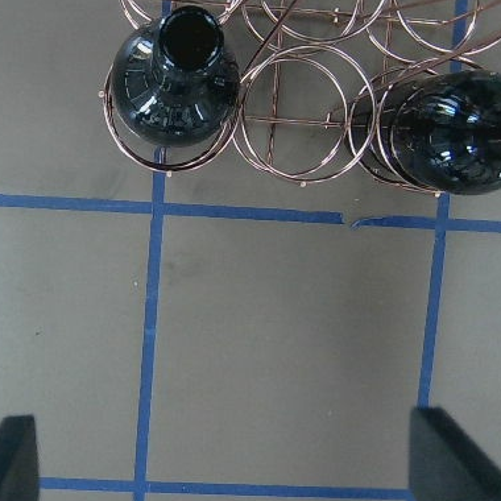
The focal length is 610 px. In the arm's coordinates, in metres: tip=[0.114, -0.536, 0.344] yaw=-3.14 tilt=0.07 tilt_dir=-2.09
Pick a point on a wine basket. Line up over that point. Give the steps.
Wine basket: pixel (302, 121)
Going straight down, the gripper lands at: (176, 256)
Error right in the picture ≈ 0.102 m
Error up in the picture ≈ 0.108 m
Picture right, in the arm's axes = (cos(yaw), sin(yaw)) = (cos(-3.14), sin(-3.14)) = (-1.000, -0.002)
Picture up, in the arm's axes = (-sin(yaw), cos(yaw)) = (0.002, -1.000)
Move = error right · picture right + error up · picture up = 0.102 · (-1.000, -0.002) + 0.108 · (0.002, -1.000) = (-0.102, -0.108) m
Goal = tip + move = (0.114, -0.536) + (-0.102, -0.108) = (0.012, -0.644) m
Distance to move = √((-0.102)² + (-0.108)²) = 0.149 m
Already lined up (within 0.02 m)? 0.149 ≥ 0.02, so no
